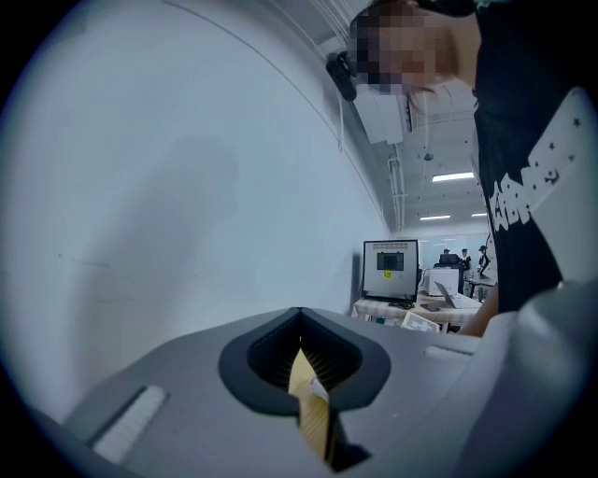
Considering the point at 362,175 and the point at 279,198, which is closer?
the point at 279,198

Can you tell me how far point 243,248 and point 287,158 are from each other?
45.1cm

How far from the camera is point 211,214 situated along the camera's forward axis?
345 millimetres

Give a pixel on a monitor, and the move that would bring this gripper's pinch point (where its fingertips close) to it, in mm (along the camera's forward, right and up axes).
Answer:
(391, 268), offset (832, 681, -177)

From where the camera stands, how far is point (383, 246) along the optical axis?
100.4 cm

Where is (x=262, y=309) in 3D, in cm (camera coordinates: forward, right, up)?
(45.1, -13.1, -25.0)

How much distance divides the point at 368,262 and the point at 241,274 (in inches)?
38.43

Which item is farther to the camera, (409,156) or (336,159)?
(409,156)

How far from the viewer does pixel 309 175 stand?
72.5cm

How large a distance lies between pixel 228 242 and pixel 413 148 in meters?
3.89

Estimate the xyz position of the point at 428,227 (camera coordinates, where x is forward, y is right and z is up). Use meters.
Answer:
(4.843, 5.581, 0.462)

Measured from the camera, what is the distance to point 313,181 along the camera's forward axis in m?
0.75

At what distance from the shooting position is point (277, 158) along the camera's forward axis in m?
0.54

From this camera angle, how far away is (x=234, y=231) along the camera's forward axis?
1.300 ft

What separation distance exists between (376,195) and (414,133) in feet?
5.14

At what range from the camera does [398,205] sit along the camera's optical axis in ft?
11.92

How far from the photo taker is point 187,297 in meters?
0.28

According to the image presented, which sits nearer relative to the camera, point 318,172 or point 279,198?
point 279,198
